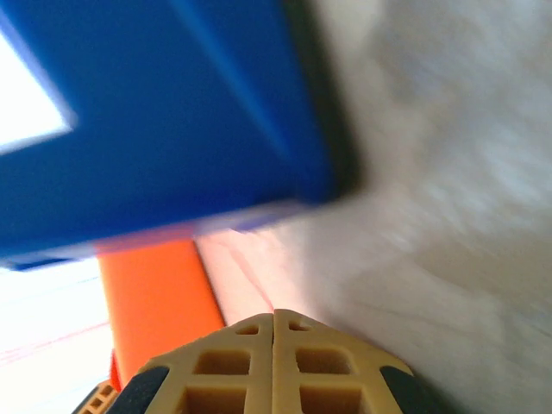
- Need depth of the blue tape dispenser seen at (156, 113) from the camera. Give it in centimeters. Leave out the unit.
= 5.1
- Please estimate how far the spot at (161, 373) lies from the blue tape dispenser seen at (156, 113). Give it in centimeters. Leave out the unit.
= 4.6
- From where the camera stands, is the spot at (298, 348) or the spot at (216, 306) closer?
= spot at (298, 348)
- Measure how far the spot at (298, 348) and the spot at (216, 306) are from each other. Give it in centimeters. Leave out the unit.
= 18.7
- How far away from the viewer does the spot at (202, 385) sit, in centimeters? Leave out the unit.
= 5.9
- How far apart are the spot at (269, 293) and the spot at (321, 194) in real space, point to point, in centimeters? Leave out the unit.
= 8.3
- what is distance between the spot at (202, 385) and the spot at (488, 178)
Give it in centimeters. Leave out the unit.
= 5.5
